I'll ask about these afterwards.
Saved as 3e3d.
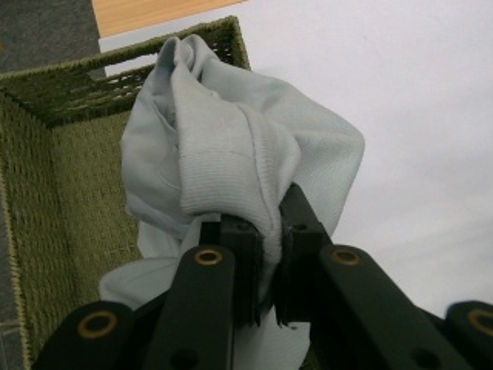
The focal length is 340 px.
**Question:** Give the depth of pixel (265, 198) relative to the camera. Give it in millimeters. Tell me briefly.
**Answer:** Roughly 93 millimeters.

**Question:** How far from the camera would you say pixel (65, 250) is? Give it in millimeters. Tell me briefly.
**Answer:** 387 millimeters, roughly.

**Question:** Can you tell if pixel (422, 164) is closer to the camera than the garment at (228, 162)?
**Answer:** no

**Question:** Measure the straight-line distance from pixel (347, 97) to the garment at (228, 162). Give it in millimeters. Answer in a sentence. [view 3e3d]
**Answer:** That's roughly 402 millimeters.

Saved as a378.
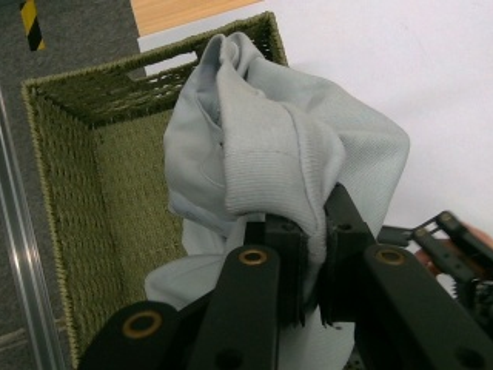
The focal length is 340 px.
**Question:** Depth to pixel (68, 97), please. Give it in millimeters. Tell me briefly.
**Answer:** Close to 382 millimeters.

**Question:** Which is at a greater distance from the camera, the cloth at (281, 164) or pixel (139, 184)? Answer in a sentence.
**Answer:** Pixel (139, 184) is more distant.

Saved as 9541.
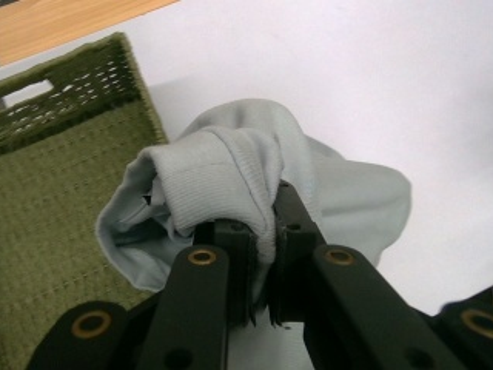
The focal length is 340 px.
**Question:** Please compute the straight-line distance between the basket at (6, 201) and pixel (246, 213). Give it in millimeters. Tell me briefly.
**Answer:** Close to 395 millimeters.

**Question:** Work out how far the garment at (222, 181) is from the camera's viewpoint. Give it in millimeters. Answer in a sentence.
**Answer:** I'd say 94 millimeters.

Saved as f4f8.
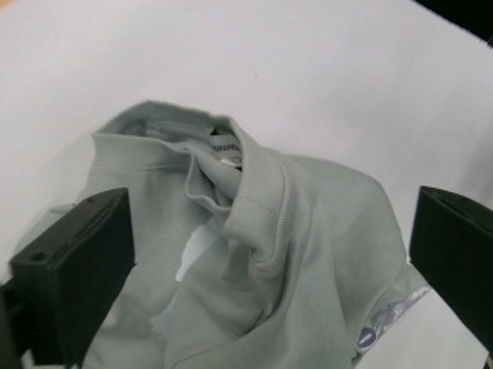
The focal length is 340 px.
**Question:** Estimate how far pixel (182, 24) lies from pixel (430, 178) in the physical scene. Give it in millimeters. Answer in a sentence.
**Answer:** My estimate is 271 millimeters.

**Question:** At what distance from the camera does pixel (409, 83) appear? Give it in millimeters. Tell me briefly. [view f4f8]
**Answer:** 332 millimeters from the camera.

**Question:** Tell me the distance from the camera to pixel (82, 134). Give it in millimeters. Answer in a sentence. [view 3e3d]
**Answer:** The depth is 420 millimeters.

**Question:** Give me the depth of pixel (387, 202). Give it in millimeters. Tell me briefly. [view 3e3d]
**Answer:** Roughly 438 millimeters from the viewpoint.

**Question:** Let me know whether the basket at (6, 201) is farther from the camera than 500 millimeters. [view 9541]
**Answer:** no

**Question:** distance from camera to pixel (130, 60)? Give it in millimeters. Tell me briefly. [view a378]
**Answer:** 350 millimeters.

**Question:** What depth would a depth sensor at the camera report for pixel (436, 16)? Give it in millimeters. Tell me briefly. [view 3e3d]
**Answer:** Roughly 476 millimeters.

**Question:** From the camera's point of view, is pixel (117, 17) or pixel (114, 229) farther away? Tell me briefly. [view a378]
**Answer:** Looks like pixel (117, 17).

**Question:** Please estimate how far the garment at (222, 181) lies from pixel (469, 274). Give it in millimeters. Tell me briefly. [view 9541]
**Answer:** approx 455 millimeters

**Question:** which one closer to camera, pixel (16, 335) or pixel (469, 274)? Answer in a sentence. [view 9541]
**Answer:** Pixel (16, 335) is closer to the camera.

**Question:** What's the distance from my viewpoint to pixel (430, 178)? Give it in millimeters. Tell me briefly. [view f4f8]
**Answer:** Depth: 293 millimeters.

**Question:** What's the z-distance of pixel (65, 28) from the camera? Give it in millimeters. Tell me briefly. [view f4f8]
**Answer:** Somewhere near 303 millimeters.

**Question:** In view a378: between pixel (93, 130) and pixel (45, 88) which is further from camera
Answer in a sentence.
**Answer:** The farther one is pixel (93, 130).

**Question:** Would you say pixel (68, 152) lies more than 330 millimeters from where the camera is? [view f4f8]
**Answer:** no

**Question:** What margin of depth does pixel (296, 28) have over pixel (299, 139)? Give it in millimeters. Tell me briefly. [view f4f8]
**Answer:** Close to 49 millimeters.

